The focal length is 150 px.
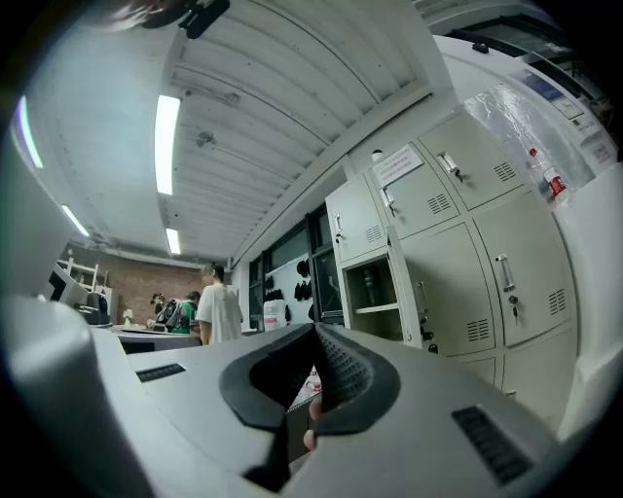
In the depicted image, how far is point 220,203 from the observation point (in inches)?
92.17

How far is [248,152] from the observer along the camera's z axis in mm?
1612

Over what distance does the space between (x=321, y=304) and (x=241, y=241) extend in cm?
289.7

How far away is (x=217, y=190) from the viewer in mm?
2057

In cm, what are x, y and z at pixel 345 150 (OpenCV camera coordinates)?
(36.7, -118.0, 153.8)

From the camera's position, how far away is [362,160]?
55.25 inches

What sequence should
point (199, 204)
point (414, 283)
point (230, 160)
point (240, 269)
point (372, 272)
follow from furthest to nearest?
point (240, 269), point (199, 204), point (230, 160), point (372, 272), point (414, 283)

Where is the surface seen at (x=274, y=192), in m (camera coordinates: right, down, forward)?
(-0.670, -0.966, 2.334)

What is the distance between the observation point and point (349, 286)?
0.75 m

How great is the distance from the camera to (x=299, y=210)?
7.728ft

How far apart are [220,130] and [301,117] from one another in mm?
939

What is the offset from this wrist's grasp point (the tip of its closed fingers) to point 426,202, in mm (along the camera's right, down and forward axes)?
(463, -243, 391)

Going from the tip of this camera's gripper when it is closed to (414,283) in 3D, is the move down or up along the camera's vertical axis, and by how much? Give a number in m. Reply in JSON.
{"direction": "down", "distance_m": 0.076}

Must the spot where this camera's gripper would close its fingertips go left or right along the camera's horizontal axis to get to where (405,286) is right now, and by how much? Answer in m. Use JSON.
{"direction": "right", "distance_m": 0.221}

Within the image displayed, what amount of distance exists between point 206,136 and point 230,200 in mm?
1439

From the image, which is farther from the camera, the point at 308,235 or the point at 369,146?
the point at 308,235

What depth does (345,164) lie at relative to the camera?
1.57 metres

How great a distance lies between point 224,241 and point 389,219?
4041 mm

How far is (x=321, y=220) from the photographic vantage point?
7.720ft

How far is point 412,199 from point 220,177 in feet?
7.85

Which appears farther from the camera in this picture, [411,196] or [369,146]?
[369,146]

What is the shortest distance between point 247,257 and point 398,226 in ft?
13.21

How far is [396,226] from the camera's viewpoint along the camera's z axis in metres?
0.59

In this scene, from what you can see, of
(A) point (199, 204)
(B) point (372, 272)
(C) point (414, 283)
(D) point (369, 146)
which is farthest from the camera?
(A) point (199, 204)

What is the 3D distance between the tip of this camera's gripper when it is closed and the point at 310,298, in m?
2.13

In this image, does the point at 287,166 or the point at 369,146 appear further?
the point at 287,166

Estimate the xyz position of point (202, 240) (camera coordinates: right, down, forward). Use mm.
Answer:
(-2923, -236, 3350)
